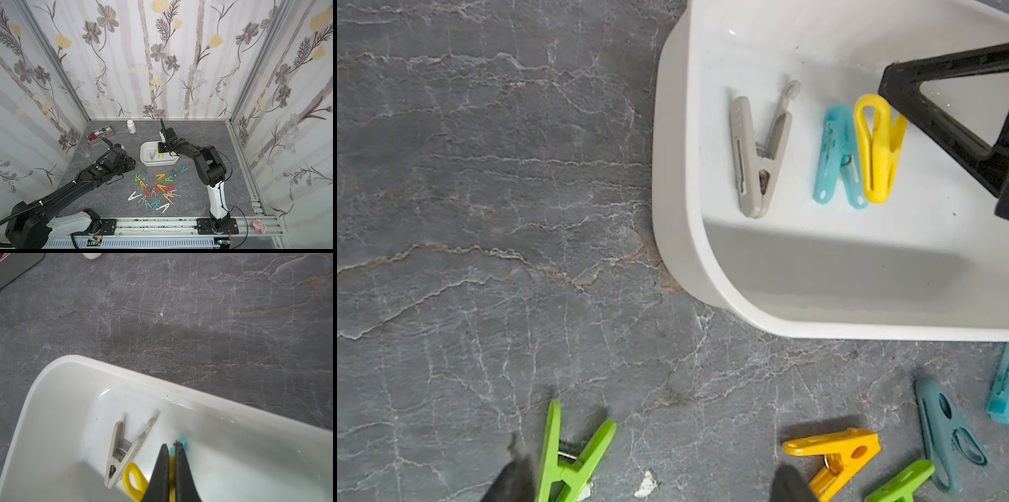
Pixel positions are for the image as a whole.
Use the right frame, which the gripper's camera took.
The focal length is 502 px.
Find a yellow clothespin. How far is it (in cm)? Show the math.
Pixel: (879, 163)
Opposite edges: (878, 96), (888, 197)
Size in the image = sqrt((888 - 878)^2 + (197 - 96)^2) = 101 px
Actual size ≈ 5.2 cm
Depth = focal length * actual size / size in the image = 502 * 5.2 / 101 = 25.8 cm
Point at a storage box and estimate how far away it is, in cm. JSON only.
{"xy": [834, 278], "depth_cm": 27.8}
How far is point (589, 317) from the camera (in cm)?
22.4
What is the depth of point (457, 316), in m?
0.203
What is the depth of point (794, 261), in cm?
26.9
